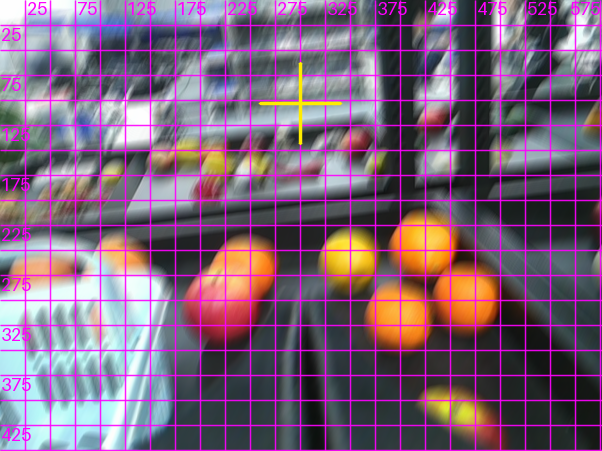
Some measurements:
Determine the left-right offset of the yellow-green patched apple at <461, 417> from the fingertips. Right by 0.128 m.
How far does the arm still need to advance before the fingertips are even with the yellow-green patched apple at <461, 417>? 0.182 m.
